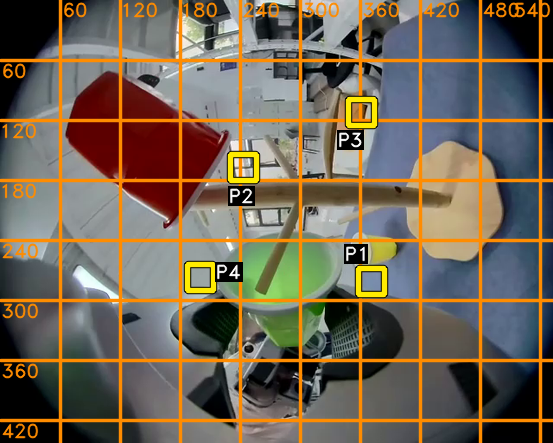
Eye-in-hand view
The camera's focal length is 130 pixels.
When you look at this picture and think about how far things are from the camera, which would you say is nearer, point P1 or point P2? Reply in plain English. For point P1 versus point P2, closer to the camera is point P1.
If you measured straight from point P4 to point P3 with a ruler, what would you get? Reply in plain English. The direct distance between point P4 and point P3 works out to 3.82 meters.
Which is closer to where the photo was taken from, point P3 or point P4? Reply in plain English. From the camera's viewpoint, the closer of point P3 and point P4 is point P3.
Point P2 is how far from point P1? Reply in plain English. The direct distance between point P1 and point P2 works out to 4.49 meters.
